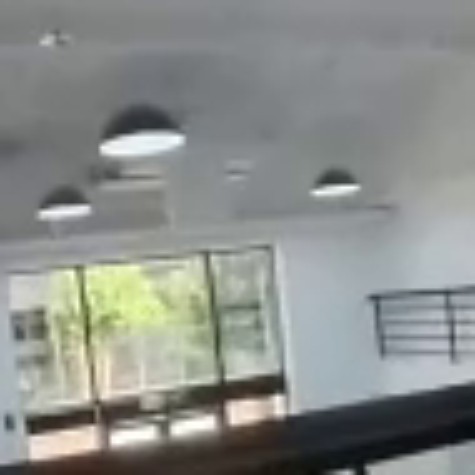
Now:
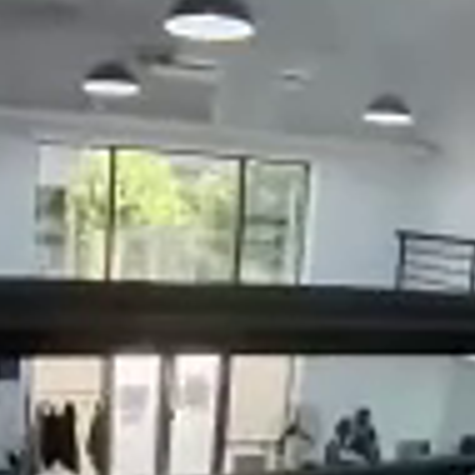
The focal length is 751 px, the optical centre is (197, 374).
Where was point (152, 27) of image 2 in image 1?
[91, 150]
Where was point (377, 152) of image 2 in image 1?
[334, 223]
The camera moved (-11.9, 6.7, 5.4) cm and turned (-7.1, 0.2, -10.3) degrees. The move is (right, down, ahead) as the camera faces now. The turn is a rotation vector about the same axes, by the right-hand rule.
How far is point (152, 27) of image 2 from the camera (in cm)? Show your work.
Same point in image 1: (91, 150)
Lens distortion: too large to triangulate
Depth: about 722.9 cm
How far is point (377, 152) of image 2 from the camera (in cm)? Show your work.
Same point in image 1: (334, 223)
Lens distortion: too large to triangulate
Depth: about 823.3 cm
